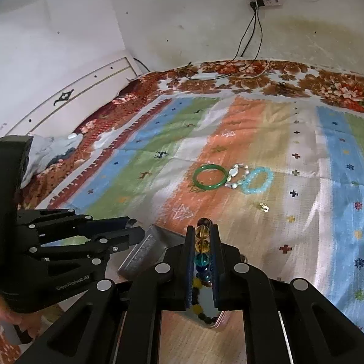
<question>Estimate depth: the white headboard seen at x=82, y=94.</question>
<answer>About 0.905m</answer>
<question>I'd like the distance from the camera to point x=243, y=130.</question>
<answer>About 0.498m</answer>
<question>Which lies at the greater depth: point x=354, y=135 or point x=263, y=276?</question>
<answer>Point x=354, y=135</answer>
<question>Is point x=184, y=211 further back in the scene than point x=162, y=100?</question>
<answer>Nope</answer>
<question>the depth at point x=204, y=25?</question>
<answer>About 0.803m</answer>
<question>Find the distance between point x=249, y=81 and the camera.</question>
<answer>About 0.755m</answer>
